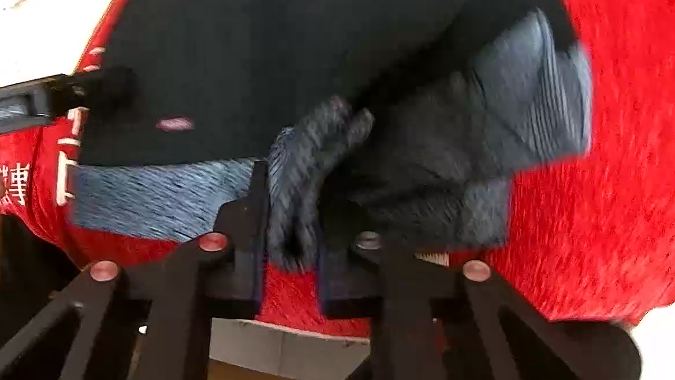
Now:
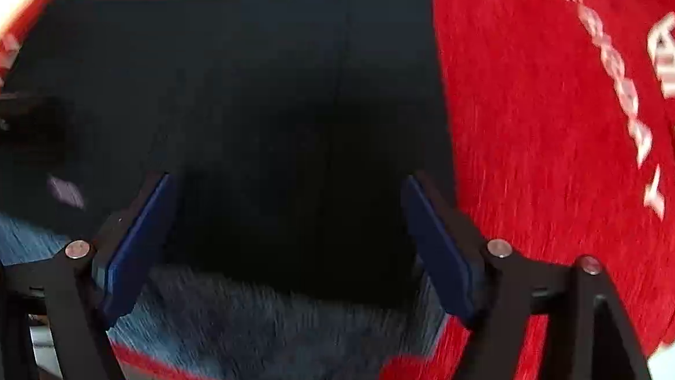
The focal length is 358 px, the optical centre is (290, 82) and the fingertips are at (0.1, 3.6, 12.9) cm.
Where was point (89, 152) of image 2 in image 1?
[181, 99]
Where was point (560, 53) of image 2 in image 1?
out of view
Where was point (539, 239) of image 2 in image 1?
[629, 109]
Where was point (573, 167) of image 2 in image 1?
[646, 36]
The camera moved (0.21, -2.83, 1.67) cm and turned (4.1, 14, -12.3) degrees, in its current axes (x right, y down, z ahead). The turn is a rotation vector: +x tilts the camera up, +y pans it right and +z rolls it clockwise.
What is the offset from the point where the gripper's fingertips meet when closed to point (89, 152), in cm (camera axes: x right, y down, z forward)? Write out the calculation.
Match in image 1: (181, 99)
Lens distortion: too large to triangulate
Estimated depth ≈ 15.9 cm
Right of the camera ≈ -10.2 cm
Down from the camera ≈ 3.5 cm
Offset = (right, down, depth) - fingertips = (-10.2, 3.5, 15.9) - (0.1, 3.6, 12.9) = (-10.3, -0.1, 3.0) cm
Between the fingers? no
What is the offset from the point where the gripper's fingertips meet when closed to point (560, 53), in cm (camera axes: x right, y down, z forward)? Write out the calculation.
Match in image 1: out of view, so can't triangulate
Estimated depth ≈ 23.6 cm
Right of the camera ≈ 22.7 cm
Down from the camera ≈ -2.5 cm
Offset = (right, down, depth) - fingertips = (22.7, -2.5, 23.6) - (0.1, 3.6, 12.9) = (22.6, -6.1, 10.7) cm
Between the fingers? no
